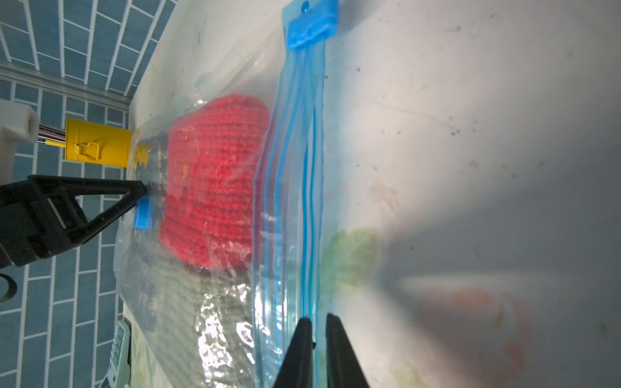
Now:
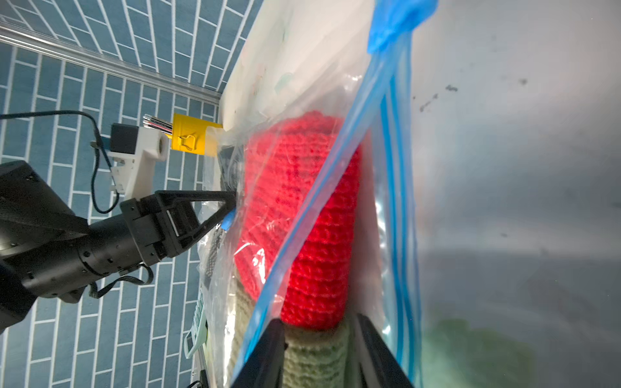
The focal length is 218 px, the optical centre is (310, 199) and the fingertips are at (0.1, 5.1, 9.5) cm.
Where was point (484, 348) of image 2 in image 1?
[356, 242]
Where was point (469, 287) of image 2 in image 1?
[344, 206]
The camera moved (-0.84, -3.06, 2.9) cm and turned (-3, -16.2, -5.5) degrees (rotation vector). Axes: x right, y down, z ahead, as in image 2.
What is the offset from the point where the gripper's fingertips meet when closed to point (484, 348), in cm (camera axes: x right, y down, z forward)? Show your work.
In image 1: (356, 242)
Lens distortion: small
Without the rotation = (356, 242) rotated by (3, 16.2, 5.5) degrees = (421, 242)
Disparity in y = 242 - 348 = -106 px
Pixels from centre = 242 - 199 = 43 px
Depth = (focal length · move down - pixels from centre · move ahead) / disparity = (218 · (-3.06) - 43 · 2.9) / (-106) = (-667.08 - 124.7) / (-106) = -791.78 / (-106) = 7.5 cm
Right of the camera ≈ 6.0 cm
Down from the camera ≈ 4.8 cm
From the fingertips = (right, down, depth) - fingertips = (6.0, 4.8, 7.5) - (0.1, 5.1, 9.5) = (5.9, -0.3, -2.0) cm
Is that point where the fingertips would close? no
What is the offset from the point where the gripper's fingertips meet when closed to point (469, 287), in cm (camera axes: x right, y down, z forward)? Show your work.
In image 1: (344, 206)
Lens distortion: small
Without the rotation = (344, 206) rotated by (3, 16.2, 5.5) degrees = (411, 201)
Disparity in y = 201 - 287 = -86 px
Pixels from centre = 201 - 199 = 2 px
Depth = (focal length · move down - pixels from centre · move ahead) / disparity = (218 · (-3.06) - 2 · 2.9) / (-86) = (-667.08 - 5.8) / (-86) = -672.88 / (-86) = 7.8 cm
Right of the camera ≈ 5.7 cm
Down from the camera ≈ 2.9 cm
From the fingertips = (right, down, depth) - fingertips = (5.7, 2.9, 7.8) - (0.1, 5.1, 9.5) = (5.6, -2.2, -1.7) cm
Is that point where the fingertips would close? no
